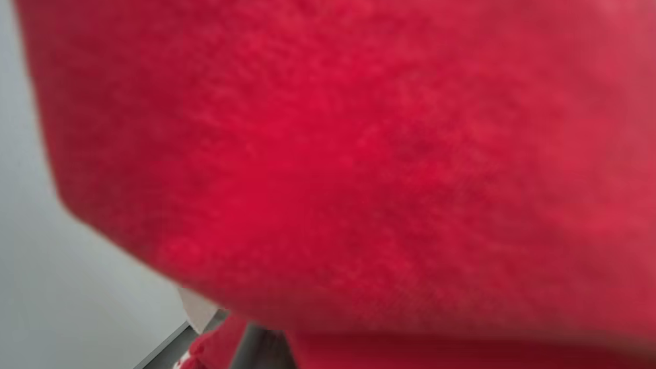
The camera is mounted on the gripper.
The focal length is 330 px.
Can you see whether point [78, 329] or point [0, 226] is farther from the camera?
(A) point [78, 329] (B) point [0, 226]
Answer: (A)
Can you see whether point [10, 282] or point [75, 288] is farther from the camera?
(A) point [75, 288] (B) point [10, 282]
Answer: (A)
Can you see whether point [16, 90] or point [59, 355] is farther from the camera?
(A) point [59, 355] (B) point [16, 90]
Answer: (A)
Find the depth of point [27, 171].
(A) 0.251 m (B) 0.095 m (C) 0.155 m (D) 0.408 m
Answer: (D)
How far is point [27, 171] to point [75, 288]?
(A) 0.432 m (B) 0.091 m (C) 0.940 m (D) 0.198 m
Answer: (D)
